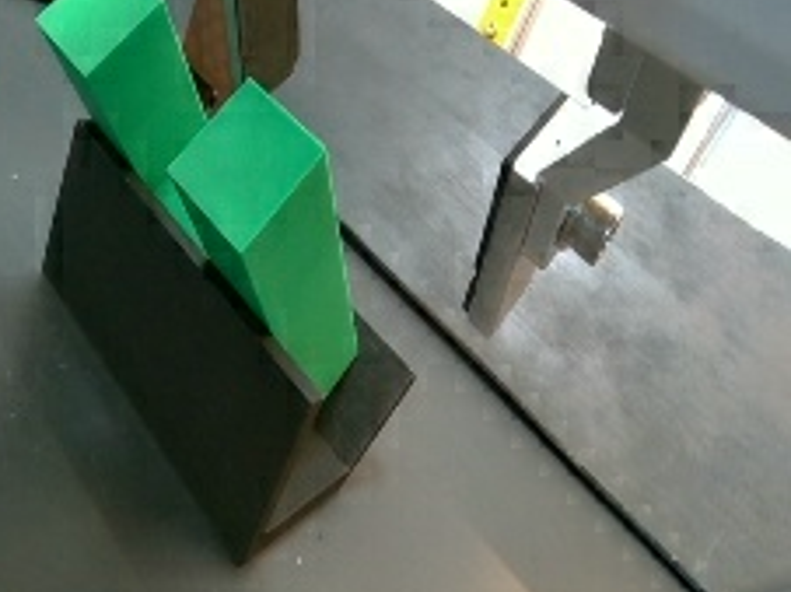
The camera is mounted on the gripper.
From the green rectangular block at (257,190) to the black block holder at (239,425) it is 5 cm.
